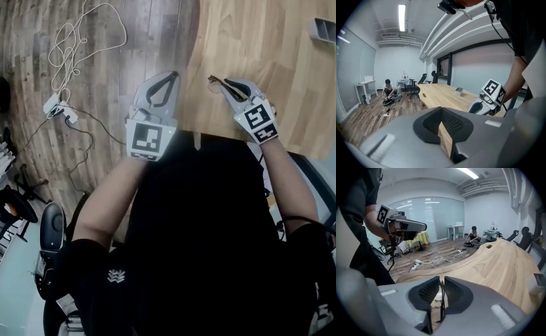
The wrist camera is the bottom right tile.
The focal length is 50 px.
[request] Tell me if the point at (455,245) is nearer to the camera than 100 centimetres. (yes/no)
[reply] no
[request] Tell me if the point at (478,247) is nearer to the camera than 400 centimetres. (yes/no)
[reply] yes
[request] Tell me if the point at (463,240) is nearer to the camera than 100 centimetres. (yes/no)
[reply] no
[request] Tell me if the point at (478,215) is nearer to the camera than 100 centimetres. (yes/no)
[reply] no
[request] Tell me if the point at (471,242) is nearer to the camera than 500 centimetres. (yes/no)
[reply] yes
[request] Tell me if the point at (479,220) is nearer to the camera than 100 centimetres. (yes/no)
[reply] no
